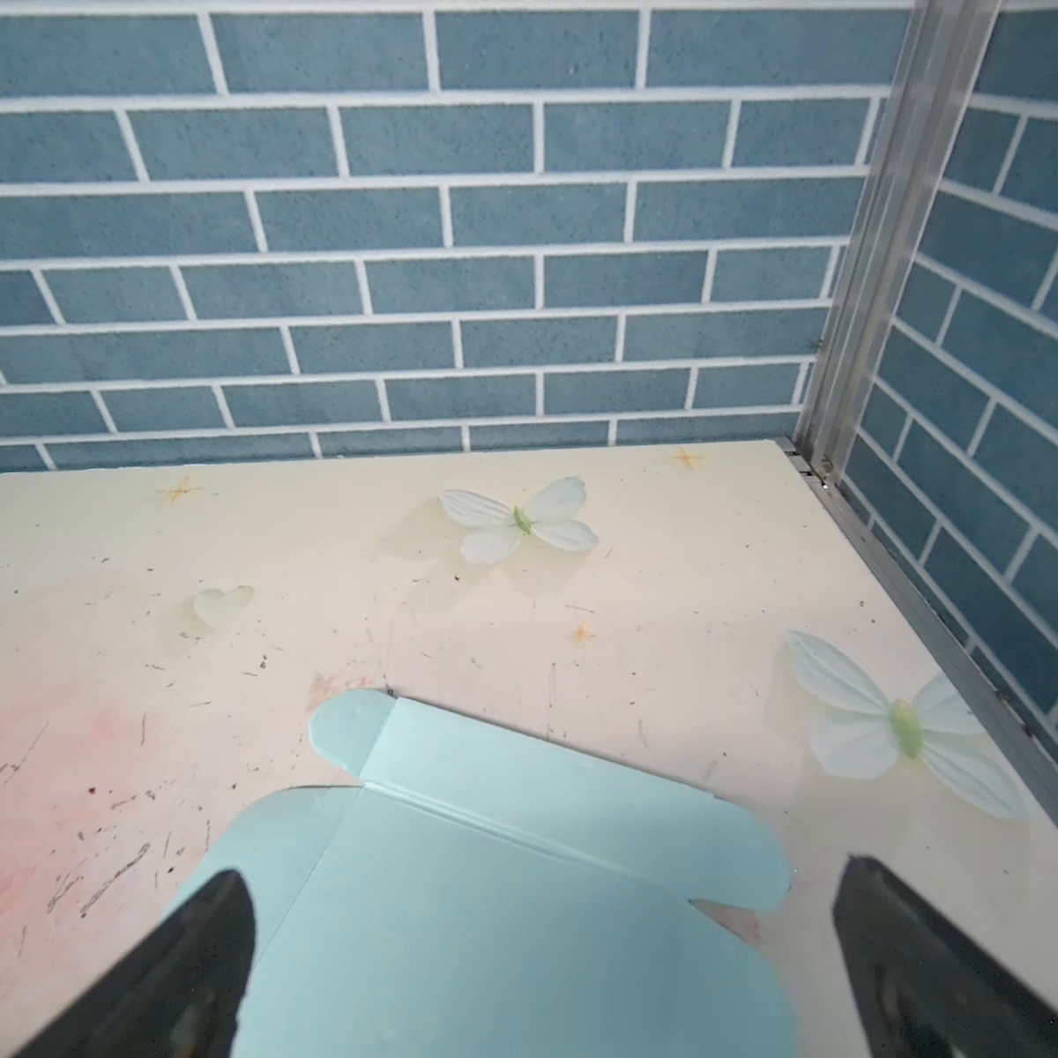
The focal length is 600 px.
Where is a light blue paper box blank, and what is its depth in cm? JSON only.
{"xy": [480, 962], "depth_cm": 20.9}
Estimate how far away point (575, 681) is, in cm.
30.4
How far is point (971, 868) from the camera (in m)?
0.23
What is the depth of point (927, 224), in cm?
39.7
